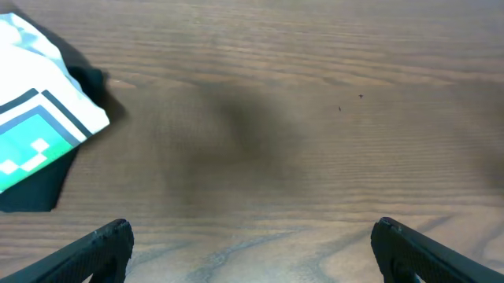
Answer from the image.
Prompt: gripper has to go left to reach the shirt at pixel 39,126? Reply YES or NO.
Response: YES.

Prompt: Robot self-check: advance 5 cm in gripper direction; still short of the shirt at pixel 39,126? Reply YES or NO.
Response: YES.

